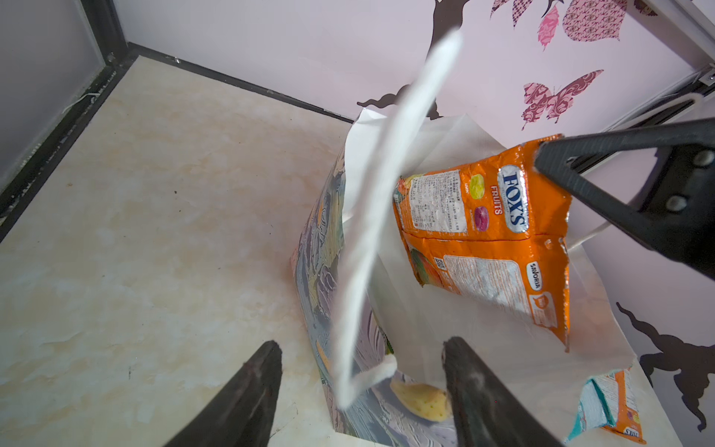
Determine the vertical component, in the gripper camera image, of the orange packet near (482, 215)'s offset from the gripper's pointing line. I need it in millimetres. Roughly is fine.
9 millimeters up
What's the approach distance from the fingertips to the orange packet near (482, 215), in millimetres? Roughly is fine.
about 91 millimeters
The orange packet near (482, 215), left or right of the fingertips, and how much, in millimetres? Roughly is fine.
86 millimeters right
